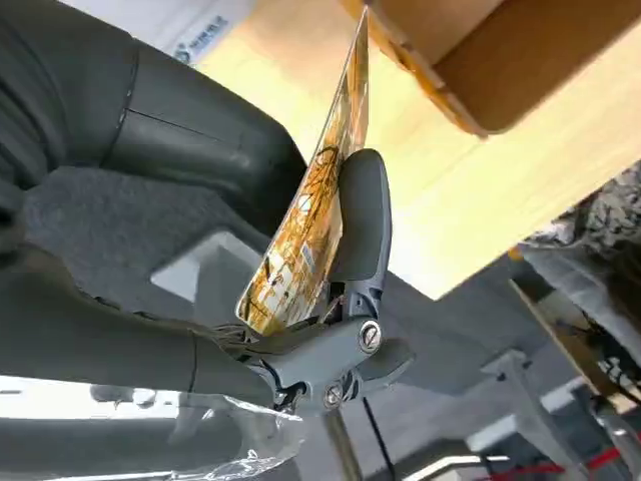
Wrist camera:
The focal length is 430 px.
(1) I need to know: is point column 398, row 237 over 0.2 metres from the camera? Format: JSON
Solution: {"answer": true}
